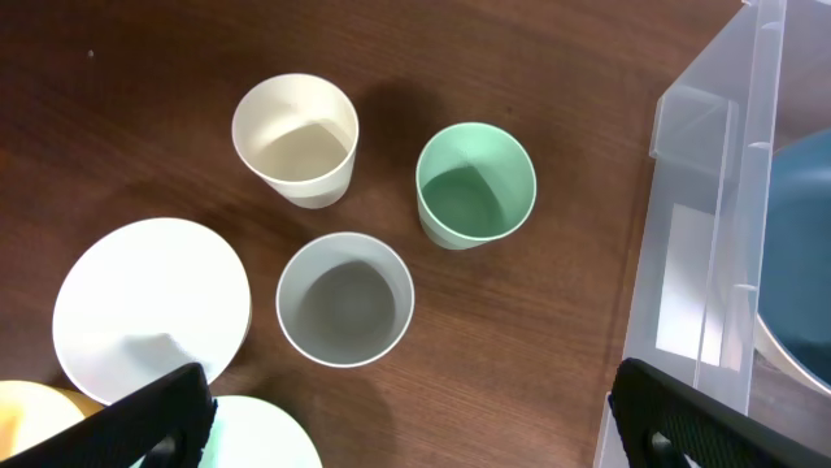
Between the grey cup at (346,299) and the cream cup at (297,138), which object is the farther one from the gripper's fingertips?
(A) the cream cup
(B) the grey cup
(A)
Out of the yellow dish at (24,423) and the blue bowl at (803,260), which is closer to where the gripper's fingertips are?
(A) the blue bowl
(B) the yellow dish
(B)
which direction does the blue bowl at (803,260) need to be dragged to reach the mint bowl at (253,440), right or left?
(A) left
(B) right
(A)
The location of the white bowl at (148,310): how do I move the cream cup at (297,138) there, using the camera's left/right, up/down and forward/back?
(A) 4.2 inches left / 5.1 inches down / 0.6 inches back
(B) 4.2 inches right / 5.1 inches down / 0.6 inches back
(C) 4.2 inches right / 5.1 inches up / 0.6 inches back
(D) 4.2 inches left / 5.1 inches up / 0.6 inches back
(A)
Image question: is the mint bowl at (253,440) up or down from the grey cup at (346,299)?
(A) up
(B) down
(B)
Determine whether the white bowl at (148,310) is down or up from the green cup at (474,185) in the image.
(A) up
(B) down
(B)
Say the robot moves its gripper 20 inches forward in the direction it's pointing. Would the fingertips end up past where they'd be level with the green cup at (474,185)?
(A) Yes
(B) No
(A)
